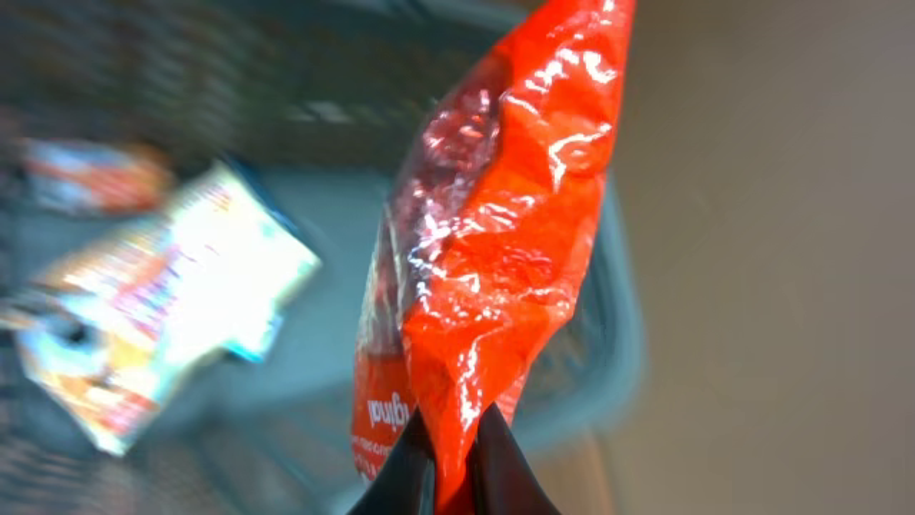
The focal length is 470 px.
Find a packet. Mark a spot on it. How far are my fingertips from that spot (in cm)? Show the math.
Where the fingertips would meet: at (453, 422), depth ≈ 9.5 cm
Packet: at (169, 293), depth ≈ 36.5 cm
Forward = object depth − fingertip depth = 36.5 − 9.5 = 27.0 cm
Right of the fingertips ≈ -22.8 cm
Down from the fingertips ≈ -0.6 cm
Straight-line distance = √(forward² + right² + down²) = √(27.0² + (-22.8)² + (-0.6)²) = 35.3 cm
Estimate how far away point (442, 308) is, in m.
0.081
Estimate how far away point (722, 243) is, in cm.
53.6
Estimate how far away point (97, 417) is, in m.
0.330
